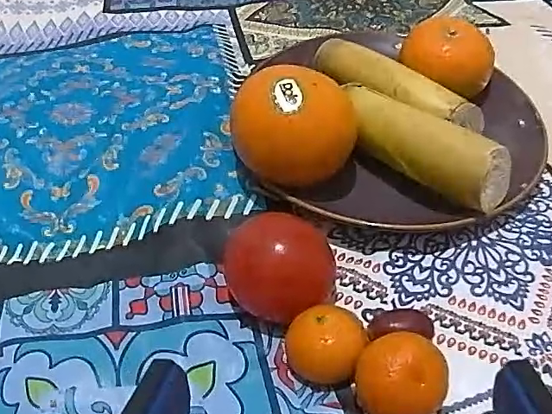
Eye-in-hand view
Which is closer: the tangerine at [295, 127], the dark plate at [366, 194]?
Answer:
The tangerine.
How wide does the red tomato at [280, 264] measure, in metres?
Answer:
0.046 metres.
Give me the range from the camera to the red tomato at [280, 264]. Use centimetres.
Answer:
22.1 centimetres.
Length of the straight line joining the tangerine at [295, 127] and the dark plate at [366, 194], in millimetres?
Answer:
65 millimetres.
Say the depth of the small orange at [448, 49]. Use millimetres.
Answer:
322 millimetres.
